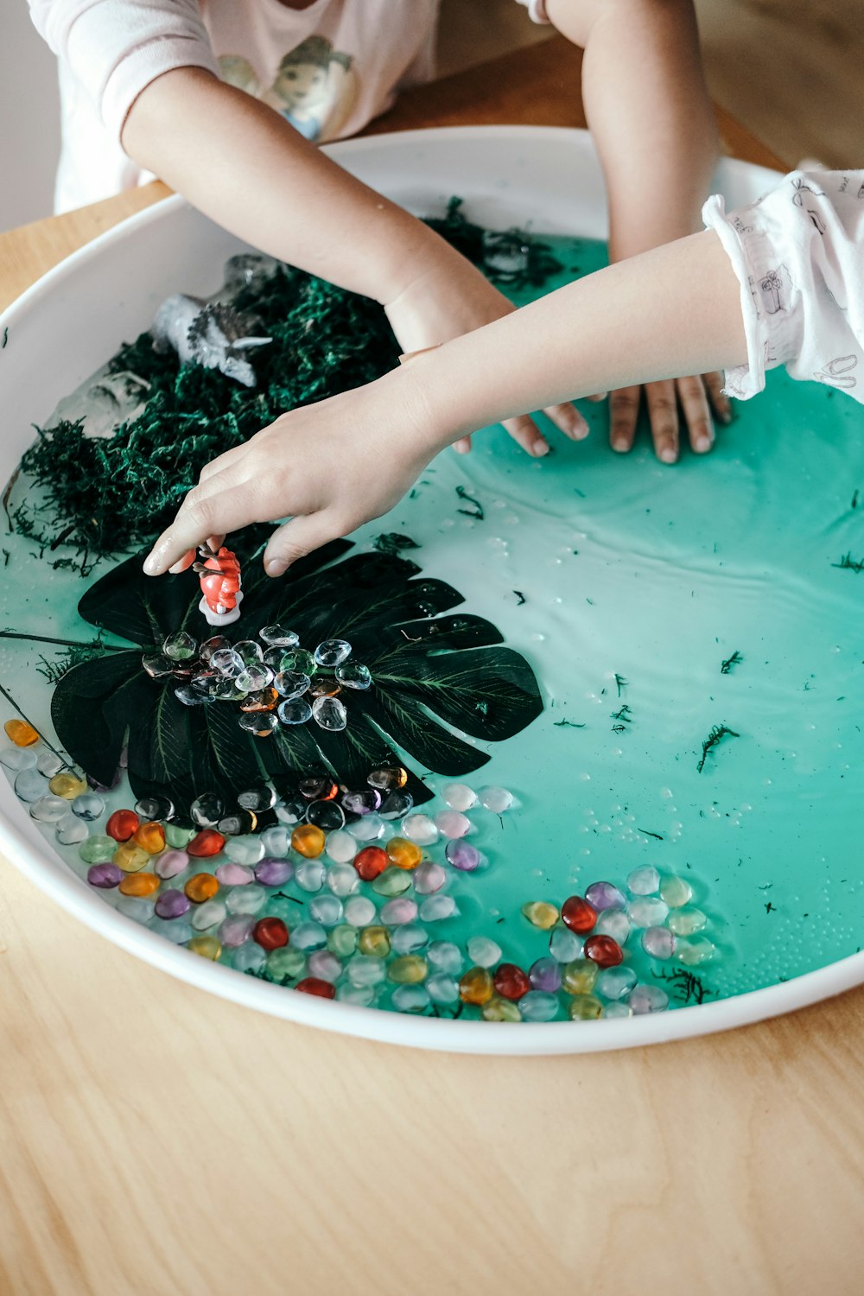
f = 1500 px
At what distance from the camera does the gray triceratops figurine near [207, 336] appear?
0.684 m
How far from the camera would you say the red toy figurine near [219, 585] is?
0.613 m
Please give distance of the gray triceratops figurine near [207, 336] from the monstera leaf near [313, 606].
0.145 m
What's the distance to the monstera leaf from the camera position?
0.630 m
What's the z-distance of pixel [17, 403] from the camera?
0.673 m
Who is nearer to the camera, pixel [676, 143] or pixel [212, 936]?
Pixel [212, 936]
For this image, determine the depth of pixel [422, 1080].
0.503 m
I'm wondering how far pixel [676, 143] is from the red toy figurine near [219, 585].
0.319 m
